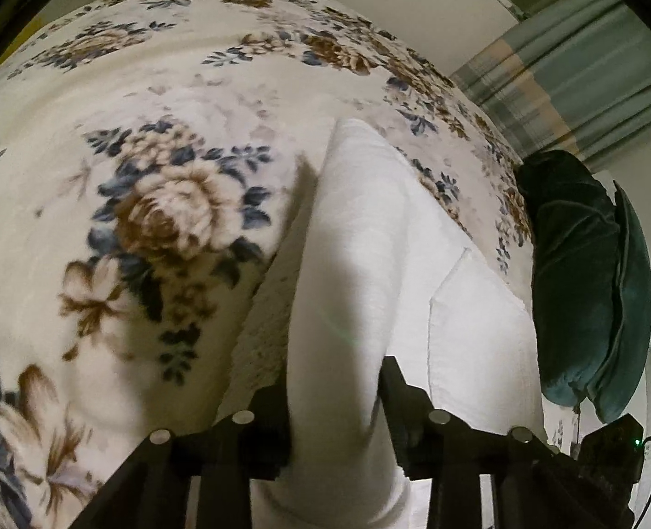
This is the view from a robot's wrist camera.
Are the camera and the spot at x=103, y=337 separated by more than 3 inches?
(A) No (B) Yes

(B) Yes

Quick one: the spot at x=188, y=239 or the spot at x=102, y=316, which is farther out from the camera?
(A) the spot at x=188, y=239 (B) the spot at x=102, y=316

(A) the spot at x=188, y=239

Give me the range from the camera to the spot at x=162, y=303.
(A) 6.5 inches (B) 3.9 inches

(A) 6.5 inches

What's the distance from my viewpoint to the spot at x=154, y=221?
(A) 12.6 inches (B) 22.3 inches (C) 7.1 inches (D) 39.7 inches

(C) 7.1 inches

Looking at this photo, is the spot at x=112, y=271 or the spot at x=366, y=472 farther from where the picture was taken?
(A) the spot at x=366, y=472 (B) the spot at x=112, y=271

(B) the spot at x=112, y=271

